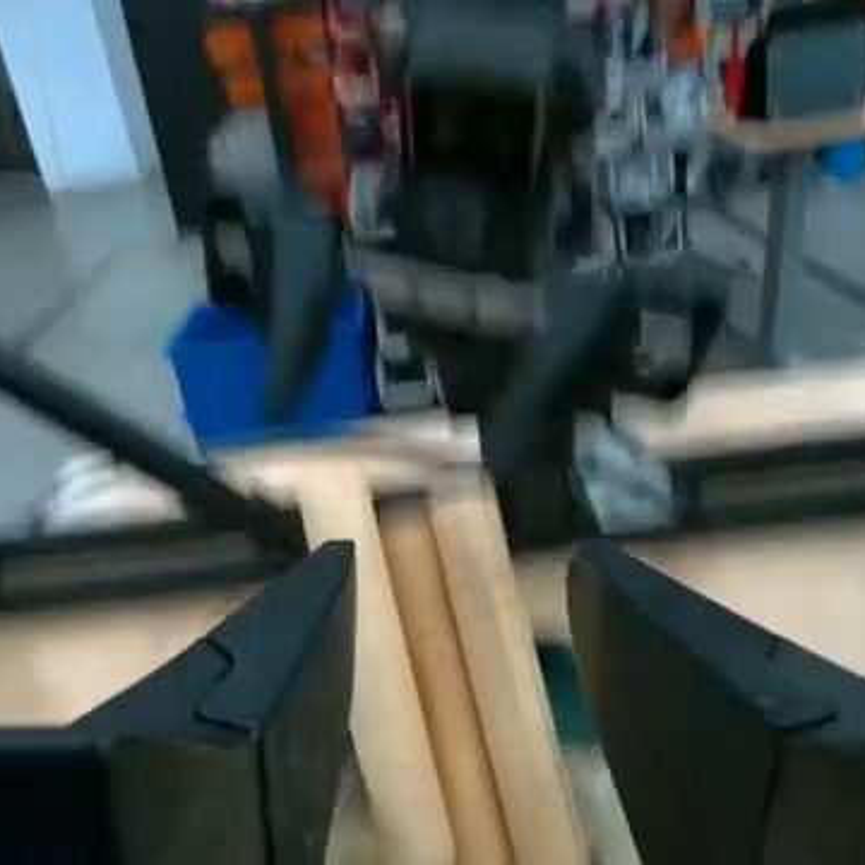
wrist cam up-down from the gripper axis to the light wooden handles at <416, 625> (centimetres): 5 down
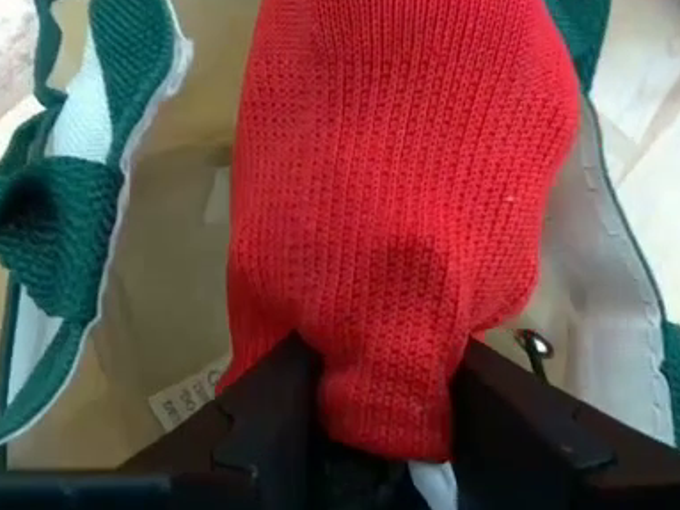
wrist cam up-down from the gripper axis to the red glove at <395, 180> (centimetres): 3 up
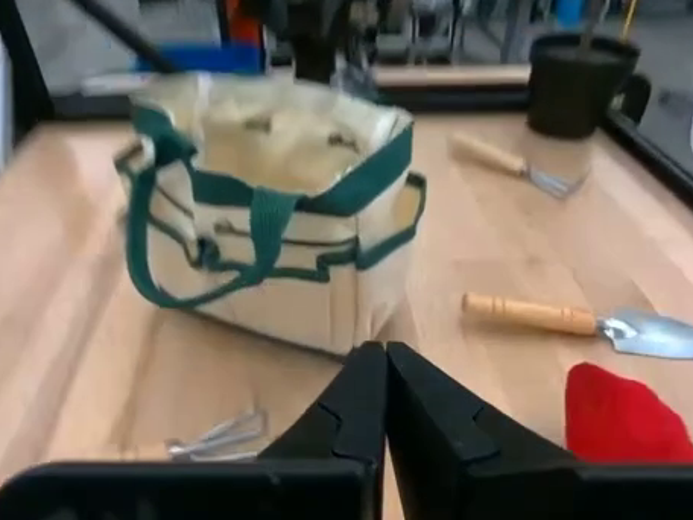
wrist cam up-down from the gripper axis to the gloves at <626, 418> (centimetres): 10 down
